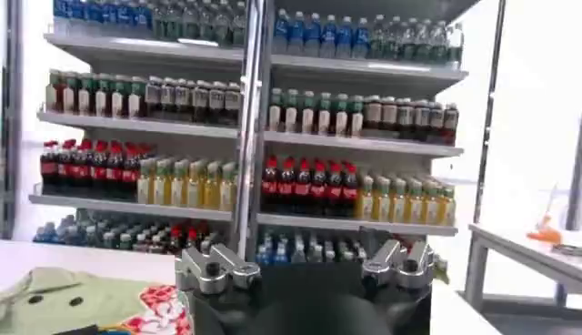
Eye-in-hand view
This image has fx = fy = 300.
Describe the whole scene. Shelves packed with rows of bottled drinks stand behind a white surface, with dark, red, yellow and clear bottles on different levels. A pale green cloth with a face-like design and a red and white patterned item lie at the lower left. Metal and black gripper parts show at the bottom, and another table is at the right.
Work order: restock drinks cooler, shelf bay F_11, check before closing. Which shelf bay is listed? Shelf bay F_11.
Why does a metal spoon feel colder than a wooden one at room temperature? Metal conducts heat away from your hand faster than wood does.
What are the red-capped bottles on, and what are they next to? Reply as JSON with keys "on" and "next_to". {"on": "a shelf", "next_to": "bottles of yellow drink"}
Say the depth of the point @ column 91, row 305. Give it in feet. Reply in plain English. The point @ column 91, row 305 sits about 1.2 feet away.
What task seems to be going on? It isn't clear, but the gripper may be about to handle the cloth items on the white surface.
